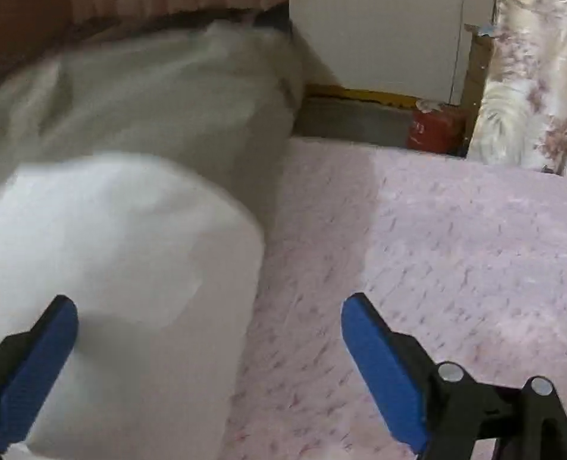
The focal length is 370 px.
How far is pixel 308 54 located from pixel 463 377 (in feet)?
8.229

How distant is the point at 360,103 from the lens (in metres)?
2.366

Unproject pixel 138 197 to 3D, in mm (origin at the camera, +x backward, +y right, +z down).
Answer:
(-161, -67, -15)

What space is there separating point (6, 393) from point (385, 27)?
99.85 inches

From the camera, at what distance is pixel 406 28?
206.0 cm

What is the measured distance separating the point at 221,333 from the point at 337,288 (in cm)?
11.1

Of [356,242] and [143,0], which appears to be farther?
[143,0]

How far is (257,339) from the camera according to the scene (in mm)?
206

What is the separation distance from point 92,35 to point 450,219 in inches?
94.27

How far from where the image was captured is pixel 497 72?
1.348 ft

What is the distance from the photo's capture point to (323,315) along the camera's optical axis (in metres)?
0.224

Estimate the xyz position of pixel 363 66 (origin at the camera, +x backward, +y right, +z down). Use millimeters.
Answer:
(-2279, 581, -1078)

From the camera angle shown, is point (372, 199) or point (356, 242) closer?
point (356, 242)

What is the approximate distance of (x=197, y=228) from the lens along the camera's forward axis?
0.165 m

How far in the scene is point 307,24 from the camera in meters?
2.141

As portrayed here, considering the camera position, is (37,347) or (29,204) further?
(29,204)

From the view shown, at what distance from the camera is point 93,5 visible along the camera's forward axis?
256.7cm

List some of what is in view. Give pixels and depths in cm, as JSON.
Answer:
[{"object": "garment", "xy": [118, 256], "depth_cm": 14.0}, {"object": "bare sheet", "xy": [475, 256], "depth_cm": 27.2}]
